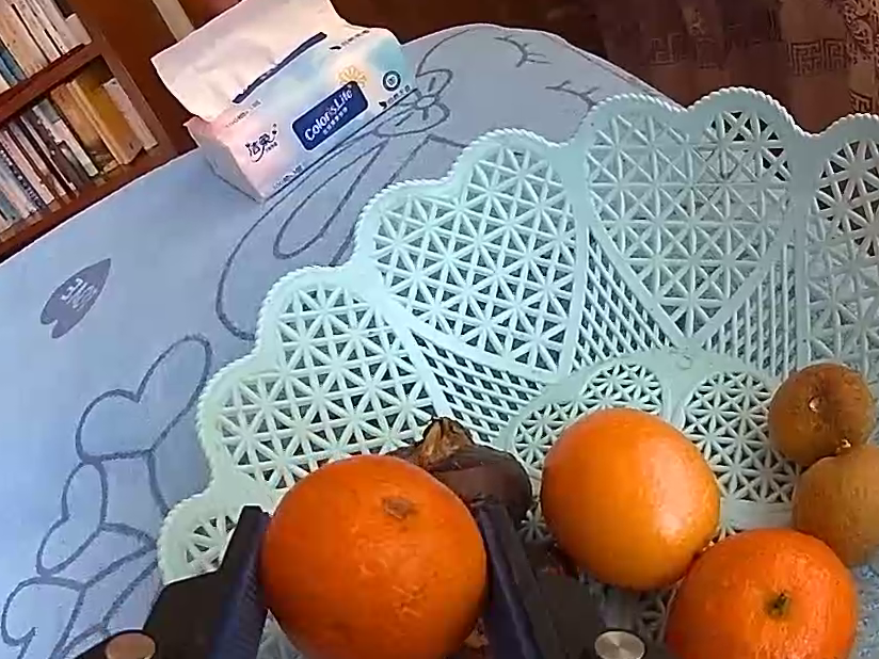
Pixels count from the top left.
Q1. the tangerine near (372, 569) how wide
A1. 3.6cm

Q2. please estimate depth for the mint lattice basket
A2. 18.5cm

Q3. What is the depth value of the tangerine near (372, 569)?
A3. 9.4cm

